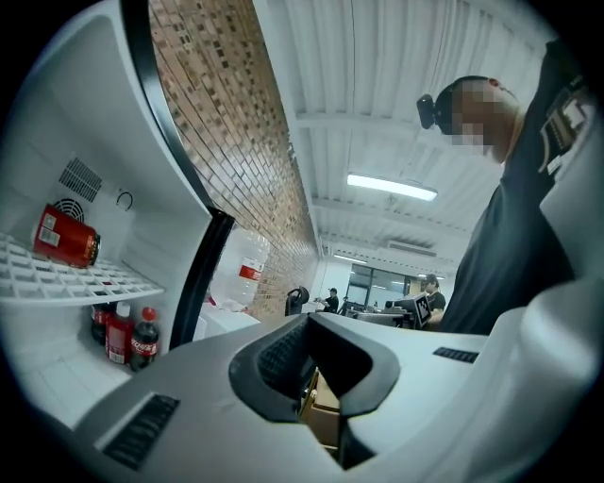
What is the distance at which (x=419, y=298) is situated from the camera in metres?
0.256

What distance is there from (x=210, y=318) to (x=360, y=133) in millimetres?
2273

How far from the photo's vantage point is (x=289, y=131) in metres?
1.294

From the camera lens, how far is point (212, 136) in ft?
1.882

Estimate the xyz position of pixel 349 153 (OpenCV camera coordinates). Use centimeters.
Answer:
(64.7, -122.6, 182.6)

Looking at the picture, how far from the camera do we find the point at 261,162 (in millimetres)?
1041

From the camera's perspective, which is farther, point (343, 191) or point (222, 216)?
point (343, 191)

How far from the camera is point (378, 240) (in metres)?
3.901

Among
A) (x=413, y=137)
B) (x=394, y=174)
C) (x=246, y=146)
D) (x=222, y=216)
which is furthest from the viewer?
(x=394, y=174)

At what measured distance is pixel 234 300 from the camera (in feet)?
2.229

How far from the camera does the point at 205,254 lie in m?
0.299

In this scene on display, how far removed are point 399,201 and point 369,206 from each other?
613mm

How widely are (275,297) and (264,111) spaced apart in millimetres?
2143

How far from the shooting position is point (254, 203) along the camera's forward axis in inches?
42.73

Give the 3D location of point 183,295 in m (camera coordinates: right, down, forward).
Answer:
(-0.278, 0.133, 0.254)

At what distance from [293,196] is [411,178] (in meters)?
1.845

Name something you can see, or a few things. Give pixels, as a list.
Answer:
- red can (65, 235)

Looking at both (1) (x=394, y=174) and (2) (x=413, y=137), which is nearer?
(2) (x=413, y=137)
